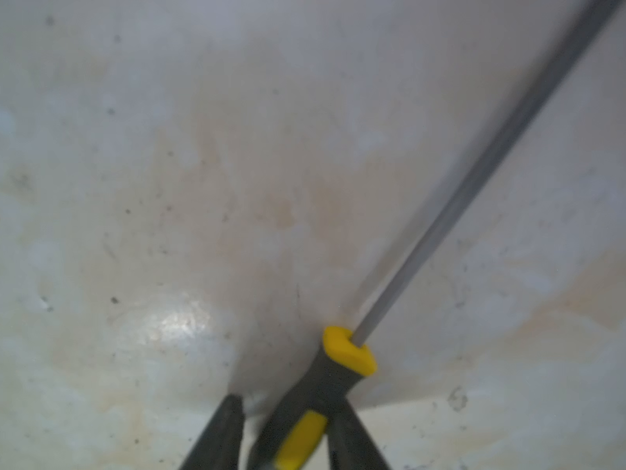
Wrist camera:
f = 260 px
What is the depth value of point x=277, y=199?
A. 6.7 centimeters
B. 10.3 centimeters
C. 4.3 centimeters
A. 6.7 centimeters

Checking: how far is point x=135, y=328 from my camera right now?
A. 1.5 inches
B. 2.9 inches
B. 2.9 inches

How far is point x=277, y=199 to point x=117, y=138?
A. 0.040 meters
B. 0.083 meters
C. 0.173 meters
A. 0.040 meters

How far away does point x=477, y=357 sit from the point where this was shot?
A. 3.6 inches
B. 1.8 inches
A. 3.6 inches

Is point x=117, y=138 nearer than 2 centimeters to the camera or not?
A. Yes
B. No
B. No

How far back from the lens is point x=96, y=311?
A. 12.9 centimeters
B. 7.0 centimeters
B. 7.0 centimeters

